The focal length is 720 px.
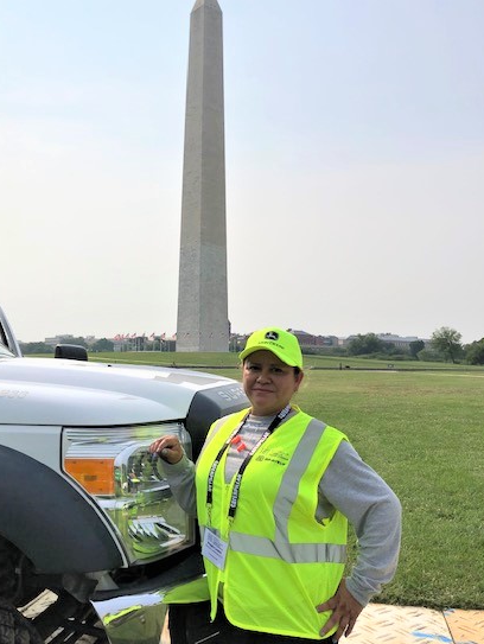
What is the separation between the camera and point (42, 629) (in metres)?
2.37

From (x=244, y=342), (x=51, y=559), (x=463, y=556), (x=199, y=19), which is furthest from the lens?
(x=199, y=19)

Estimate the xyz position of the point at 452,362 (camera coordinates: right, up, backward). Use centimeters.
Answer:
(1886, -363, -6449)

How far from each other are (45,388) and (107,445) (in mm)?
310

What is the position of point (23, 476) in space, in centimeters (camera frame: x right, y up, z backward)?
(-65, -46, -211)

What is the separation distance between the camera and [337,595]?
2086mm

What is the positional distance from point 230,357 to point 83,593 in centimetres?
3600

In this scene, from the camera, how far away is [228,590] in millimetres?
2149

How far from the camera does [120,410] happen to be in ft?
7.41

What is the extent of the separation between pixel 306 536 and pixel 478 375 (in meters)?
36.4

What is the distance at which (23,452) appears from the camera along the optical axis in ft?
7.08

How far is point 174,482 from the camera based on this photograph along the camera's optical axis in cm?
233

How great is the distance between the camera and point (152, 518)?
7.41 feet

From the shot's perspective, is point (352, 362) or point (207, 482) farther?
point (352, 362)

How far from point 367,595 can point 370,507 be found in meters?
0.27

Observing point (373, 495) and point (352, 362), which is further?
point (352, 362)

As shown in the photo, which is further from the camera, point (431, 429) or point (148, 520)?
point (431, 429)

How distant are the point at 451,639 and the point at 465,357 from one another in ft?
197

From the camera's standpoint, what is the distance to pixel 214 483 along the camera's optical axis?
2252mm

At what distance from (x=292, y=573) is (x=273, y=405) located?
20.4 inches

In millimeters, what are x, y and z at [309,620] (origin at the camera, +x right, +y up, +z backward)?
(193, -862, -2051)

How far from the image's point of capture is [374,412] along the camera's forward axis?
15.2 metres

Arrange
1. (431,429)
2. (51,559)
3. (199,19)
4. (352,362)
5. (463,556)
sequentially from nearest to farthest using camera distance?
(51,559) < (463,556) < (431,429) < (199,19) < (352,362)
